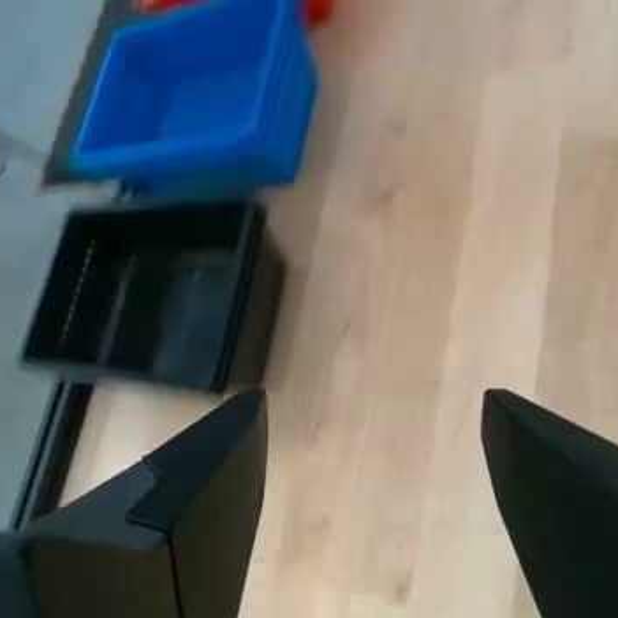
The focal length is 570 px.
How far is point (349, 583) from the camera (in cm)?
28.5
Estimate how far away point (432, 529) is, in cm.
27.5
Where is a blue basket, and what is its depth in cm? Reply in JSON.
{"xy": [203, 99], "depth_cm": 43.5}
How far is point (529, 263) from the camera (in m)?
0.293
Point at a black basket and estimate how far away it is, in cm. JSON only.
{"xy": [164, 289], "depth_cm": 39.7}
